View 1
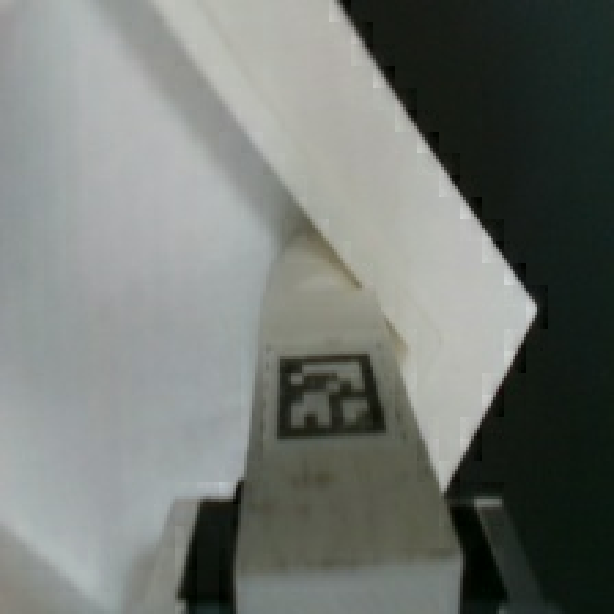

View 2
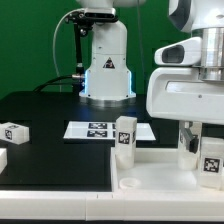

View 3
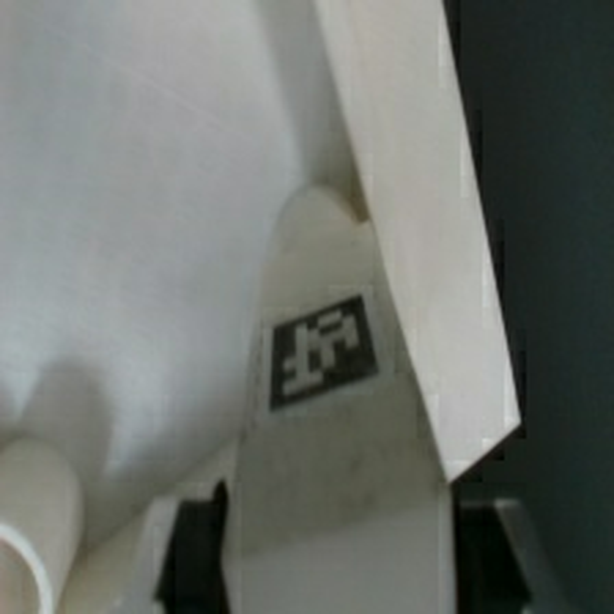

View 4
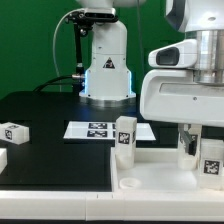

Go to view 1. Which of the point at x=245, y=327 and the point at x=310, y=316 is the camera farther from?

the point at x=245, y=327

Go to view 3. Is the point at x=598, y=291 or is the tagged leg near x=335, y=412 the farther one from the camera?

the point at x=598, y=291

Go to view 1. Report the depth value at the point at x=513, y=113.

14.3 centimetres

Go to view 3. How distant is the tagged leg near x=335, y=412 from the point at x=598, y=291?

13.5 centimetres

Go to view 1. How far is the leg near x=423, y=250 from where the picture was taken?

12.2 centimetres

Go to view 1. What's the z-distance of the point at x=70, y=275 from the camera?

14.5 centimetres

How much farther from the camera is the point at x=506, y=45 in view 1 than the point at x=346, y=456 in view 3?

7.4 centimetres

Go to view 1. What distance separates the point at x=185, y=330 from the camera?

15.1 centimetres

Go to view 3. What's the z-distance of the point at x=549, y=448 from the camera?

17.3 centimetres

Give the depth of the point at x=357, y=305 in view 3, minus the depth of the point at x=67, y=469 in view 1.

-7.1 centimetres

